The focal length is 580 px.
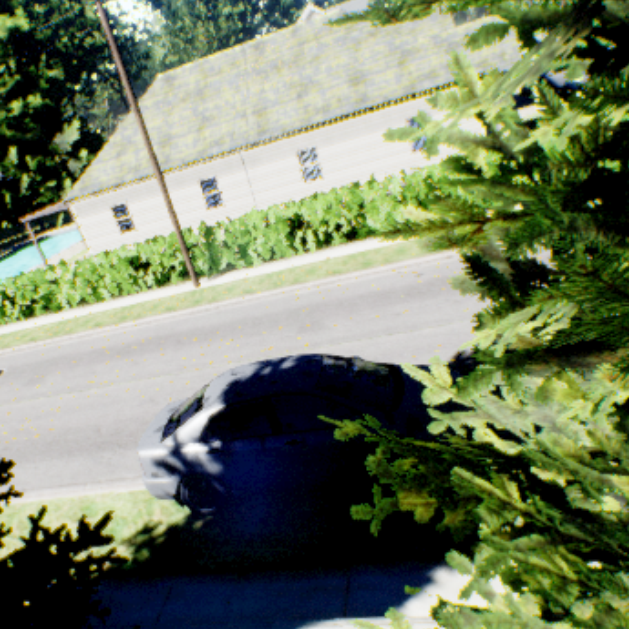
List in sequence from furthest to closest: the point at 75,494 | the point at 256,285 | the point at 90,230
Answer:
the point at 90,230
the point at 256,285
the point at 75,494

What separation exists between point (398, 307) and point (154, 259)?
10437 mm

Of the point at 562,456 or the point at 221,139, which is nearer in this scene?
the point at 562,456

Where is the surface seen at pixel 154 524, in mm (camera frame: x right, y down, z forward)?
(-2364, 3077, 8102)

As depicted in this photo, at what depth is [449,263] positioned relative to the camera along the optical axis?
15.8 metres

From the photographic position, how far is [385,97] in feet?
87.6

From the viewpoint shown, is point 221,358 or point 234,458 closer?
point 234,458

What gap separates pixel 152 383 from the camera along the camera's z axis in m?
13.3

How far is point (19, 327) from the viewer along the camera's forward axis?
2150cm

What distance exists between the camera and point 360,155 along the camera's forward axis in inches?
1093

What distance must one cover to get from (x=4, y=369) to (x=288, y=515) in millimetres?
13573

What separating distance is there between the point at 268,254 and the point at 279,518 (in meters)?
13.3

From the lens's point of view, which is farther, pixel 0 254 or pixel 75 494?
pixel 0 254

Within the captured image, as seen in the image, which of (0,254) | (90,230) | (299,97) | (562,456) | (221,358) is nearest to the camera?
(562,456)

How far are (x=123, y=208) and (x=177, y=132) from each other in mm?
4800

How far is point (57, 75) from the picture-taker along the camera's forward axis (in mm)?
50598

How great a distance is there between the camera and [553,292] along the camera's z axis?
64.7 inches

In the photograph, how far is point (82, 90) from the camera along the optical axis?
5838 centimetres

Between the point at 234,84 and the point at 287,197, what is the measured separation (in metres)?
6.56

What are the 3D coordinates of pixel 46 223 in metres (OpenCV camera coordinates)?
(-30.26, -10.20, 63.44)

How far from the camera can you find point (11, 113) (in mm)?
51826

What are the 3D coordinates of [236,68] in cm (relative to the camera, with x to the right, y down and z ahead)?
(-416, -1239, 3053)

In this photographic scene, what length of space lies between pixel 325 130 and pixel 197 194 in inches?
270
